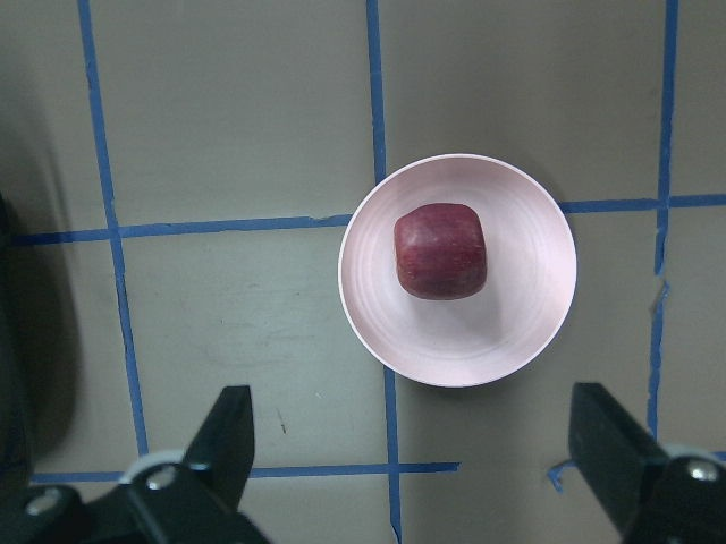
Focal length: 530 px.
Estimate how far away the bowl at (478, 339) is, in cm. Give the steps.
Real span: about 19.6 cm
Edge pixels: (338, 270), (575, 270)
Apparent span = 575 - 338 = 237 px
Depth = focal length * real span / apparent span = 530 * 19.6 / 237 = 43.8 cm
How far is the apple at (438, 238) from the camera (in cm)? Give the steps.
Real span: about 7.4 cm
Edge pixels: (436, 203), (444, 300)
Apparent span = sqrt((444 - 436)^2 + (300 - 203)^2) = 97 px
Depth = focal length * real span / apparent span = 530 * 7.4 / 97 = 40.4 cm
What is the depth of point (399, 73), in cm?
43.9
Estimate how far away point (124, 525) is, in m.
0.094
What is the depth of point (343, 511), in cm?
51.5
